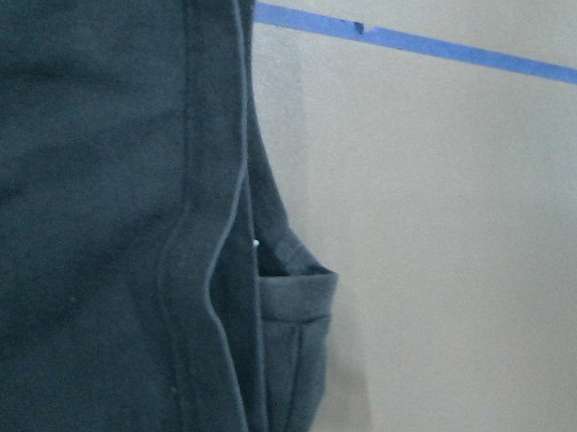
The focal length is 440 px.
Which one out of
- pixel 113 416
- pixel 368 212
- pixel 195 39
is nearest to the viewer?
pixel 113 416

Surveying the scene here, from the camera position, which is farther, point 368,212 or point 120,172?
point 368,212

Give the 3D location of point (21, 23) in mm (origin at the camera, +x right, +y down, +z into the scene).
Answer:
(-91, -66, 149)

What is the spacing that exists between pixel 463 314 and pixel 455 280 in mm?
16

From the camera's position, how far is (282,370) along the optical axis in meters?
0.151

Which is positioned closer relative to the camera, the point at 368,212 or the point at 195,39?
the point at 195,39

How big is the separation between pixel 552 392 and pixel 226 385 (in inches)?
6.46

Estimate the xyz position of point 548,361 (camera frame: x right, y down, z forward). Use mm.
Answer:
(126, 71, 210)

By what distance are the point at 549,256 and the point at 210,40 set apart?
19.5 cm

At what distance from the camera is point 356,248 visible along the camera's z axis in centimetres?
18.4

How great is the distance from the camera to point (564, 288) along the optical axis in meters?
0.224

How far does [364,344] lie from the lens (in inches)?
6.96

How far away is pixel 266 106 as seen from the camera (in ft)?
0.598

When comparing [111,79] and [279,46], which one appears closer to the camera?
[111,79]

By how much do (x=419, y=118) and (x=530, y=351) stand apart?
0.407 feet

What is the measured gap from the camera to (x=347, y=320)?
176 mm

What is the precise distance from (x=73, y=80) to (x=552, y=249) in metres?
0.233

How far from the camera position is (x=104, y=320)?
5.53 inches

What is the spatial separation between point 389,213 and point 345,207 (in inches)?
0.87

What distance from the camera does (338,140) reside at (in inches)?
7.55

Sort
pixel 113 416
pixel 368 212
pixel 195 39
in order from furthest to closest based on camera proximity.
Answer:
pixel 368 212
pixel 195 39
pixel 113 416

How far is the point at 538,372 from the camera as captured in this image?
206mm

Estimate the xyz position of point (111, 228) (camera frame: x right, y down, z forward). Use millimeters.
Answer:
(-58, 4, 145)
